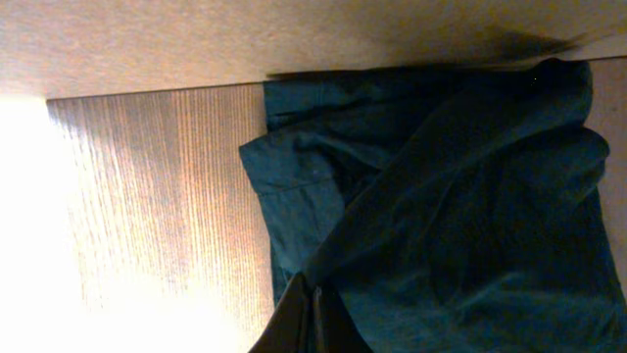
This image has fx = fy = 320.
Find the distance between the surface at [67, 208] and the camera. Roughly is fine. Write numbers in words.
twenty-six centimetres
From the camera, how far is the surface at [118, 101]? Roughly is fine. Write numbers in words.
twenty-five centimetres
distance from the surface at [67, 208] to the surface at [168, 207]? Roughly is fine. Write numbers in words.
eight centimetres
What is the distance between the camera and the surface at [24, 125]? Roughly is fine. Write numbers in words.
twenty-five centimetres
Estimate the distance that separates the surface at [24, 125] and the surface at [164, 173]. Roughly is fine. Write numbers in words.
eleven centimetres
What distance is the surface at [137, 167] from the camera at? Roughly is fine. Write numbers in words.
twenty-six centimetres
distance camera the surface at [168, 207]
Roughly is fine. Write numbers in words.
twenty-six centimetres
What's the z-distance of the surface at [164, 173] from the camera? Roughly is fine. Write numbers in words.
twenty-six centimetres
